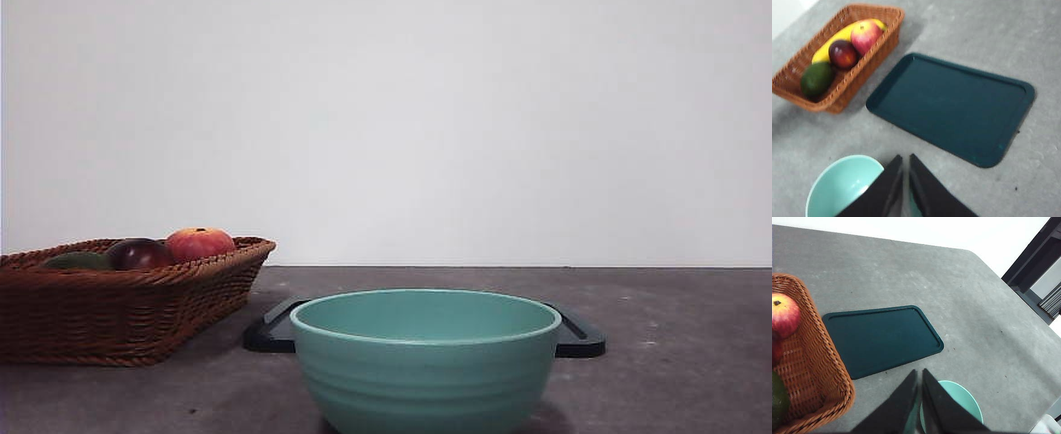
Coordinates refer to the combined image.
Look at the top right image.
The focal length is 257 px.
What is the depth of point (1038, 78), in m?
0.42
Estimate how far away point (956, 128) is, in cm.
41.0
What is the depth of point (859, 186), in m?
0.39
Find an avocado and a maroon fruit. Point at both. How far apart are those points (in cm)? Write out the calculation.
Avocado: at (818, 79), depth ≈ 51.0 cm
Maroon fruit: at (842, 53), depth ≈ 53.2 cm
Offset across the image ≈ 7.1 cm
Depth offset = 53.2 - 51.0 = 2.2 cm
Straight-line distance = sqrt(offset across the image^2 + depth offset^2) = sqrt(7.1^2 + 2.2^2) = 7.4 cm
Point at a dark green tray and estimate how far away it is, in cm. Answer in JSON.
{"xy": [954, 108], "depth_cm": 43.3}
